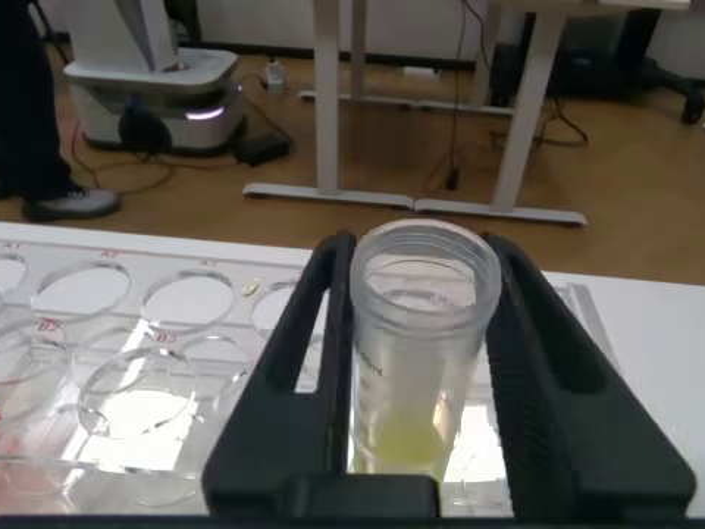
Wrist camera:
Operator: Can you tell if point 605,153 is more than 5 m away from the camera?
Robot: No
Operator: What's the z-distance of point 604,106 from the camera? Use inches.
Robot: 98 in
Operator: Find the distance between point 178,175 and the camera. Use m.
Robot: 1.78 m
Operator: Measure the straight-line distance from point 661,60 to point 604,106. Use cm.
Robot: 66 cm
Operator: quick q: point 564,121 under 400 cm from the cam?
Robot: Yes
